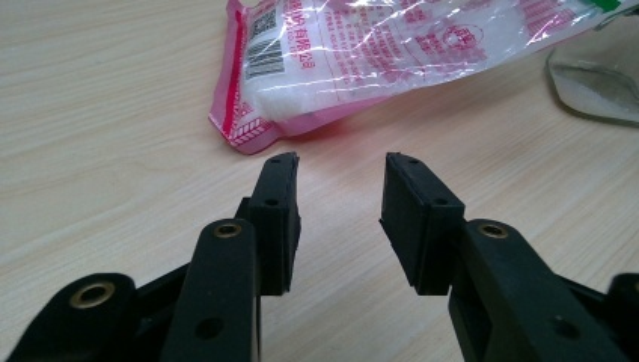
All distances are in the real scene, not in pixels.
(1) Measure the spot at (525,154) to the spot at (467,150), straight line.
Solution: I get 0.036 metres.
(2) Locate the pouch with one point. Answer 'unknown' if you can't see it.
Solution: (392,52)
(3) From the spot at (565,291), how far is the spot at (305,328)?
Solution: About 0.098 metres.
